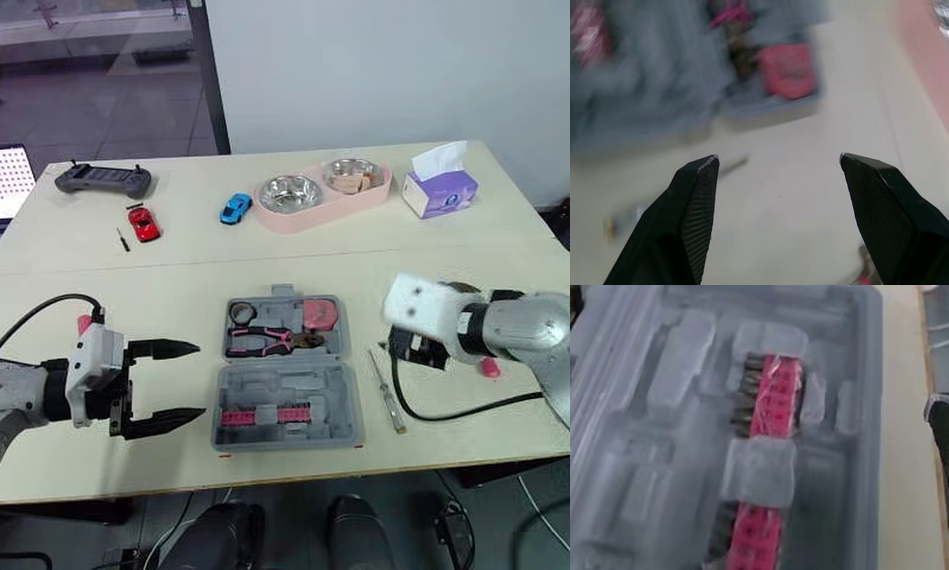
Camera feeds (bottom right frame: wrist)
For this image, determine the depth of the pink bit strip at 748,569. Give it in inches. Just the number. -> 8.2
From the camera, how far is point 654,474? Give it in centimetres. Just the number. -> 23.8
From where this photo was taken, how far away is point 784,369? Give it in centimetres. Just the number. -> 26.5
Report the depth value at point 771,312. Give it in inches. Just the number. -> 11.6
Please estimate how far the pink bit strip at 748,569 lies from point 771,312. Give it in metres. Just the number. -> 0.137
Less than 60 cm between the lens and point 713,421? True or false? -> True.
